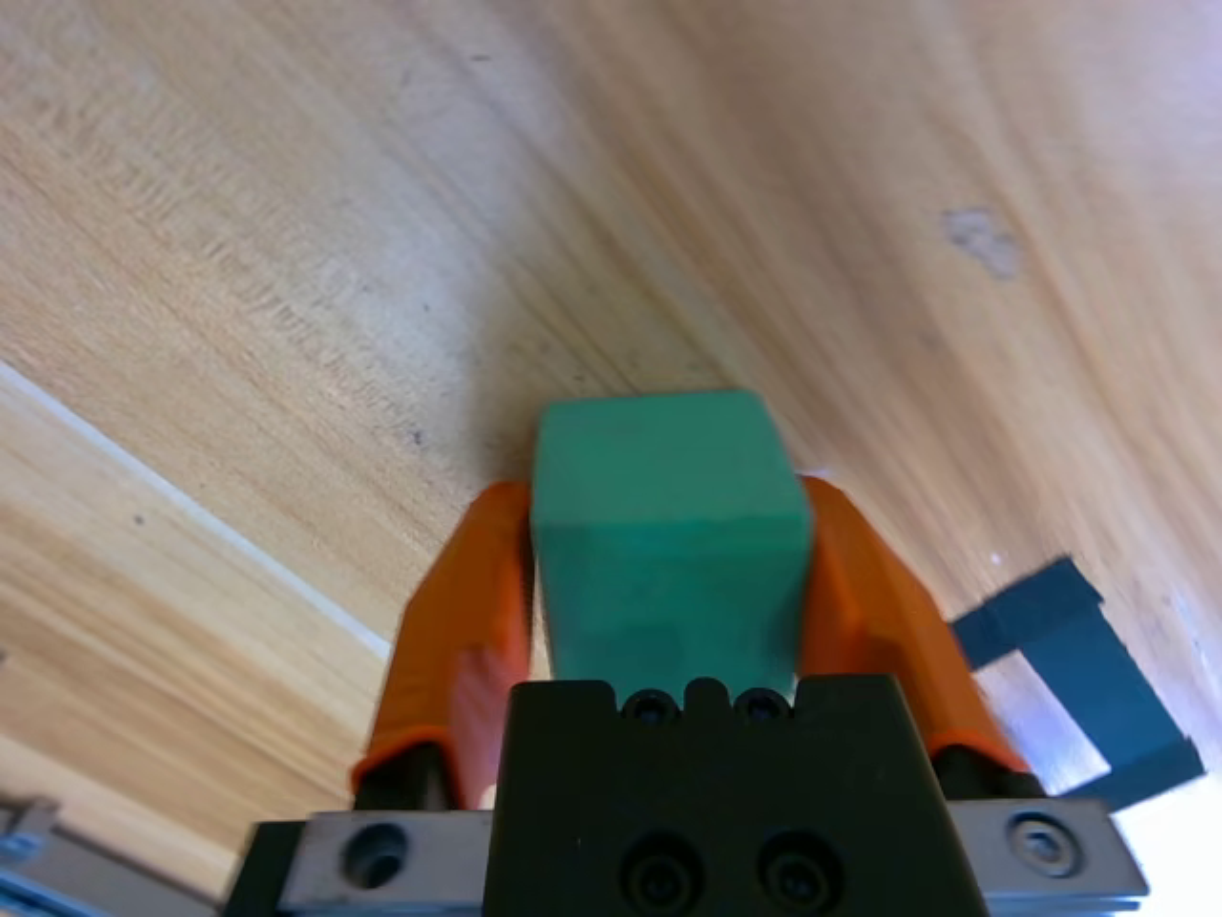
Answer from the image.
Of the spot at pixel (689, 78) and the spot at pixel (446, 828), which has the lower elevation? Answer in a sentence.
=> The spot at pixel (689, 78) is lower.
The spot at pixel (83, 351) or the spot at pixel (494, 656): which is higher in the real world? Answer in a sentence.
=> It's the spot at pixel (494, 656).
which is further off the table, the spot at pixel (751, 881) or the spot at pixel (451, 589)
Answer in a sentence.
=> The spot at pixel (751, 881) is higher.
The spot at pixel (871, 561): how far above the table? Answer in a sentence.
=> Its height is 4.5 centimeters.
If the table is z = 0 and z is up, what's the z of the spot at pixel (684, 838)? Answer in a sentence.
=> It's 9.0 centimeters up.
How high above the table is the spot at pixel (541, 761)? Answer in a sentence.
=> It's 8.2 centimeters up.
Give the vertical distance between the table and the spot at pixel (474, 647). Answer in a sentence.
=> Its height is 5.7 centimeters.
